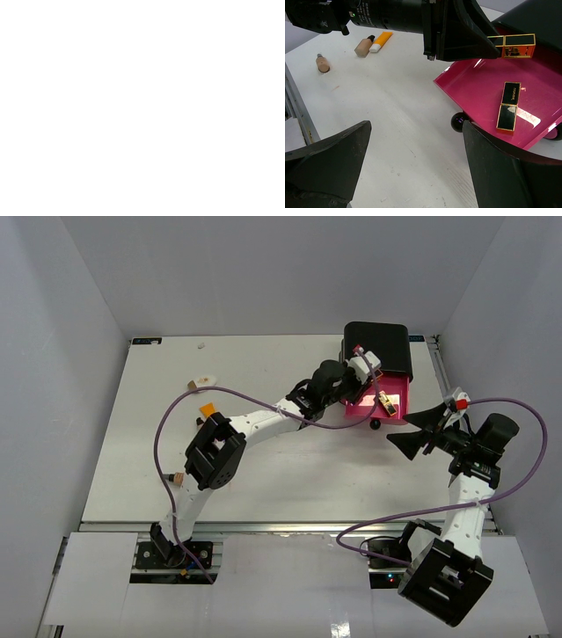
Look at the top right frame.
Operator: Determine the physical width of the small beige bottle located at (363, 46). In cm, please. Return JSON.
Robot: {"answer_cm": 3.9}
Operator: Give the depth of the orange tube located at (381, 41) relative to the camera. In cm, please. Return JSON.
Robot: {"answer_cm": 61.1}
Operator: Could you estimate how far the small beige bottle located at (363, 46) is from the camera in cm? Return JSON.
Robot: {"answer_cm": 59.2}
